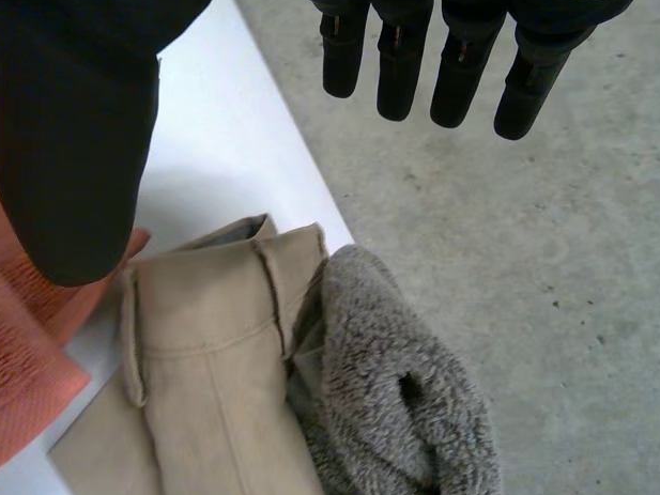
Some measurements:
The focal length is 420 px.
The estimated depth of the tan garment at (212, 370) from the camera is 15 centimeters.
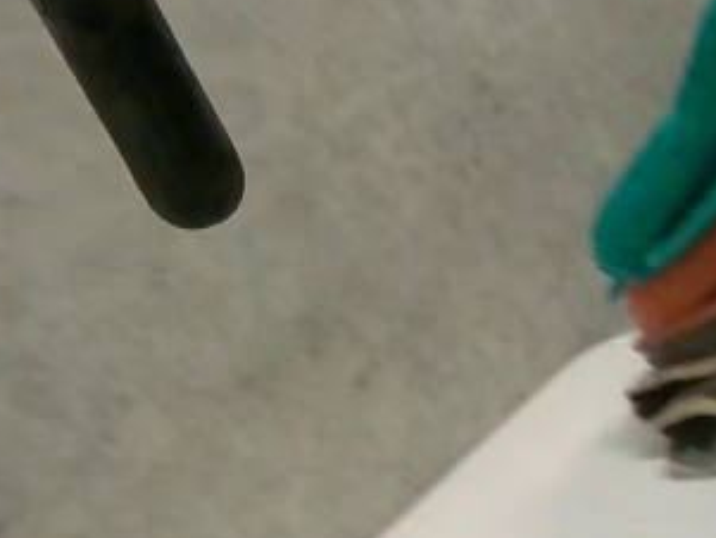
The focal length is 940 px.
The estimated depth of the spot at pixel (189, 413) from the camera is 68 centimeters.
